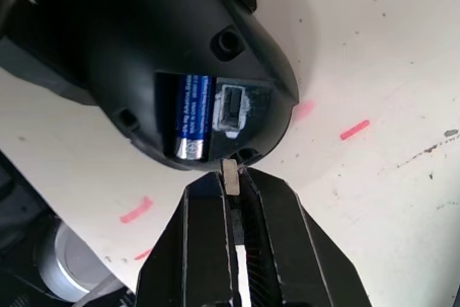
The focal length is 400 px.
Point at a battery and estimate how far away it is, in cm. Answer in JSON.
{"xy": [195, 94], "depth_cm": 13.1}
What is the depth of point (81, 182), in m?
0.20
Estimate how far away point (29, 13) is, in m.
0.13
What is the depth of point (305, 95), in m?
0.15
